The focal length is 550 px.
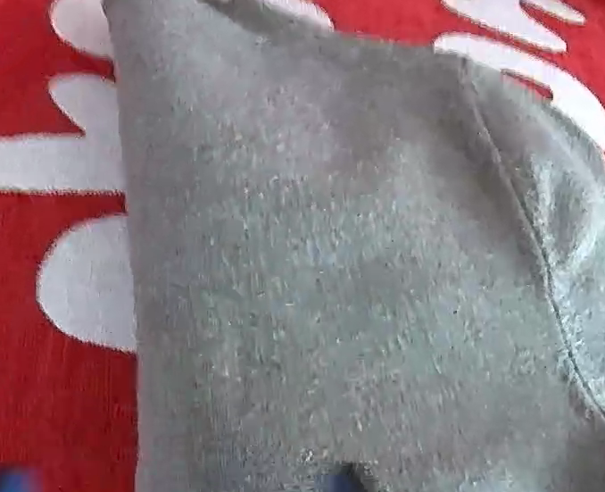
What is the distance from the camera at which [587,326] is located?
0.711 ft

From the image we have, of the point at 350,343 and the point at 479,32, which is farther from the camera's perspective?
the point at 479,32

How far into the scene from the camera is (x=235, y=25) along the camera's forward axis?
0.707 feet

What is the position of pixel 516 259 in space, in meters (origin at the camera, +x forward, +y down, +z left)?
(0.208, 0.003, -0.086)

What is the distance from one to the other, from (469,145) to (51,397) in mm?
196

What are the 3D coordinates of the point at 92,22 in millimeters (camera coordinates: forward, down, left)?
(245, -115, 98)

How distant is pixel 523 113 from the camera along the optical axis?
24.2 cm

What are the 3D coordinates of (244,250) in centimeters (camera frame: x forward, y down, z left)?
(16.4, 0.1, 1.7)

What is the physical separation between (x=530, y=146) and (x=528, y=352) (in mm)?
89

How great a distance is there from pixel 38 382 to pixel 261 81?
142 millimetres

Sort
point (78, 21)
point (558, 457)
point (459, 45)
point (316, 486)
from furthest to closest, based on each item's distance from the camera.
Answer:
point (459, 45)
point (78, 21)
point (558, 457)
point (316, 486)

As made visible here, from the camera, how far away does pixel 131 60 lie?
18.1cm

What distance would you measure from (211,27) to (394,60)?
0.085 metres

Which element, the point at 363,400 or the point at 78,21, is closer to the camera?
the point at 363,400

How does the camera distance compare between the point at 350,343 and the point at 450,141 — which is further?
the point at 450,141

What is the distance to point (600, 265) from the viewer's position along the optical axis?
229mm

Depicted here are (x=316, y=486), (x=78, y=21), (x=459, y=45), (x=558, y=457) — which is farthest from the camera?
(x=459, y=45)

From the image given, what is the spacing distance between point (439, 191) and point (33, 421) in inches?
7.03

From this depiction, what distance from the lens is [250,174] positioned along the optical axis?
0.569 ft

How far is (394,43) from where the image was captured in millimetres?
249

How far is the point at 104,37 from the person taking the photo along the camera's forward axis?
0.798 feet

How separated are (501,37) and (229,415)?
0.993 feet

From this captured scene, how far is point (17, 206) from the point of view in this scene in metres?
0.205
